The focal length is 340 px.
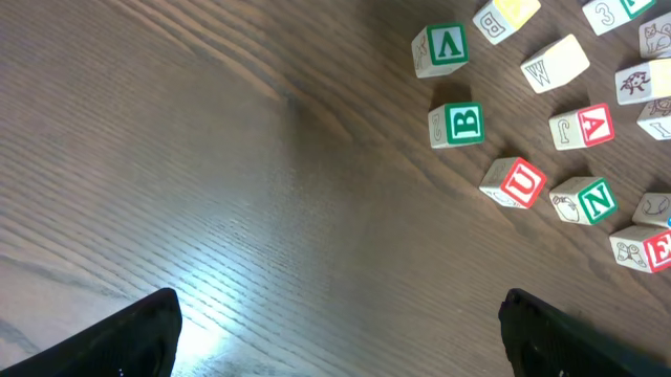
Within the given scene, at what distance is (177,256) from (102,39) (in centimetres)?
16.6

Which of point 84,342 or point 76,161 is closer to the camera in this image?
point 84,342

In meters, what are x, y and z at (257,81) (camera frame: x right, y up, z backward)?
(-0.061, 0.082, -0.259)

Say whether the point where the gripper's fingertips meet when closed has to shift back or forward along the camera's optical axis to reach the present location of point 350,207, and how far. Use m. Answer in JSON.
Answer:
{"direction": "forward", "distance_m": 0.176}

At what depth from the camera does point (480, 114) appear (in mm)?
253

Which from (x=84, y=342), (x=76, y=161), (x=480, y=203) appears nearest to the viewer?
(x=84, y=342)

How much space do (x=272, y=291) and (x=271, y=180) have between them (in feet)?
0.283

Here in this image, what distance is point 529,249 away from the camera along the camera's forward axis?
0.295 meters

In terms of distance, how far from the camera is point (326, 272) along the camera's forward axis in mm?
270

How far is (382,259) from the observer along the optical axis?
276 millimetres

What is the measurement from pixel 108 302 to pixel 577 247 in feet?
1.271

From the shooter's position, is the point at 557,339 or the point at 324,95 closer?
the point at 557,339

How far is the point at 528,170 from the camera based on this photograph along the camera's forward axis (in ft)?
0.853

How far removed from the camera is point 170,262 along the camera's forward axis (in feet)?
0.830

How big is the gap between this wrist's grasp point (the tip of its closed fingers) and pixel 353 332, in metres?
0.198

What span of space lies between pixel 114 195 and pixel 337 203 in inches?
6.45

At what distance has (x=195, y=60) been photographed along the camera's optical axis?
0.253m

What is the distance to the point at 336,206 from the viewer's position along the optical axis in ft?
0.886

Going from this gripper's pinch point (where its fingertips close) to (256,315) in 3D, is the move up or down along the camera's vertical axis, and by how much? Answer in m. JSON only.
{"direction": "down", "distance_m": 0.064}

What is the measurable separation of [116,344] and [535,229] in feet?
1.030

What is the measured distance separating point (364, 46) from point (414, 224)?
14.9 cm

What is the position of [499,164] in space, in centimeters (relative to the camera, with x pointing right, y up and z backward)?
(13.1, 2.0, -27.6)

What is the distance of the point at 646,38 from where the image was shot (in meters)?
0.302

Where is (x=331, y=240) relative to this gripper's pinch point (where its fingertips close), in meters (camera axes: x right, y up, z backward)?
(-0.004, -0.007, -0.175)

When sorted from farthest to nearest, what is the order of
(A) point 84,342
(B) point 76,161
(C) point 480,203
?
(C) point 480,203 → (B) point 76,161 → (A) point 84,342

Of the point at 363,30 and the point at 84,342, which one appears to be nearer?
the point at 84,342

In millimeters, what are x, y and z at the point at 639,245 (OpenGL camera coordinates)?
(251, -47, -281)
